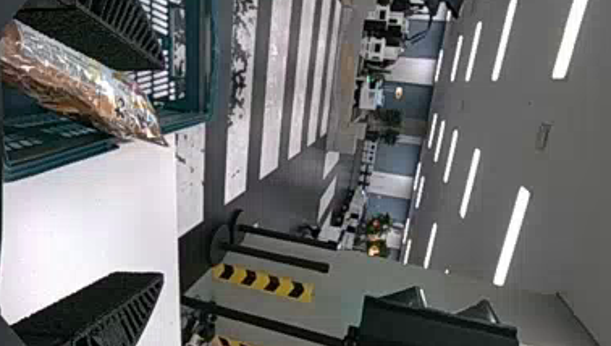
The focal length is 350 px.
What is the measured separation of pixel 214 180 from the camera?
8.250ft

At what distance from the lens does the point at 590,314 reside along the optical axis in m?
2.476

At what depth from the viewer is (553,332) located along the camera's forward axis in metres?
2.417

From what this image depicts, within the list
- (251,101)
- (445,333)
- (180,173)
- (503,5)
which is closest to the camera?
(445,333)

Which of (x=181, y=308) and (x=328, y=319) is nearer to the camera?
(x=181, y=308)

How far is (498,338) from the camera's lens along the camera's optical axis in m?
1.643

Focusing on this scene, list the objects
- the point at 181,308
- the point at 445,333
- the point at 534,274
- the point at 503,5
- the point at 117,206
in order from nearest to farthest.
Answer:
the point at 117,206, the point at 445,333, the point at 181,308, the point at 534,274, the point at 503,5

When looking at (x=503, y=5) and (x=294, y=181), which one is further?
(x=503, y=5)

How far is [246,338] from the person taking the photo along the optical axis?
2.809 meters

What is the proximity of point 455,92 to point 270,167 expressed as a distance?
24.473 ft

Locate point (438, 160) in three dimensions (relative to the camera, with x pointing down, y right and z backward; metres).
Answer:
(-0.345, 3.740, -9.956)

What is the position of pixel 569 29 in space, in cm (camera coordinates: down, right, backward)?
(-140.5, 258.4, -346.7)

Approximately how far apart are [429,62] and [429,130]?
2871 millimetres

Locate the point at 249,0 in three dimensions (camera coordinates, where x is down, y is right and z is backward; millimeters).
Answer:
(-1276, -415, -2565)

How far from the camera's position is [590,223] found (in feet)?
8.702

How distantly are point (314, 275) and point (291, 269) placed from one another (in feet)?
0.627

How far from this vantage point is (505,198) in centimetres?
444.4

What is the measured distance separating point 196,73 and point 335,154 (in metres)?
7.739

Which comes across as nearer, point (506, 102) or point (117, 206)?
point (117, 206)

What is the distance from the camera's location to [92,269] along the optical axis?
52.9cm

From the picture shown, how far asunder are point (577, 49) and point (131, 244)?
4.096 meters

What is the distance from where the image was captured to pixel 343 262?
3094 millimetres

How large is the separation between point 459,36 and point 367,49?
3131 millimetres
